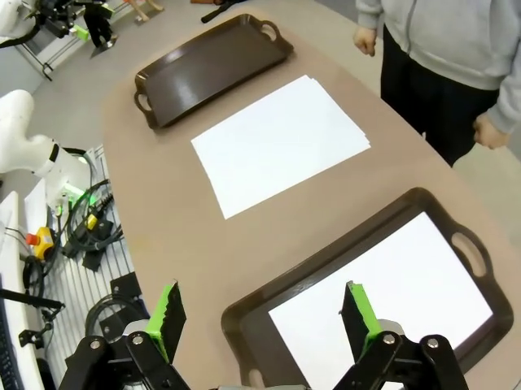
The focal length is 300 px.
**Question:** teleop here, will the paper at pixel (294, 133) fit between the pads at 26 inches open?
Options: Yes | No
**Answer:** Yes

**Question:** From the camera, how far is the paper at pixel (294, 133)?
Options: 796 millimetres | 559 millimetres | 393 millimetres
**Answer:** 559 millimetres

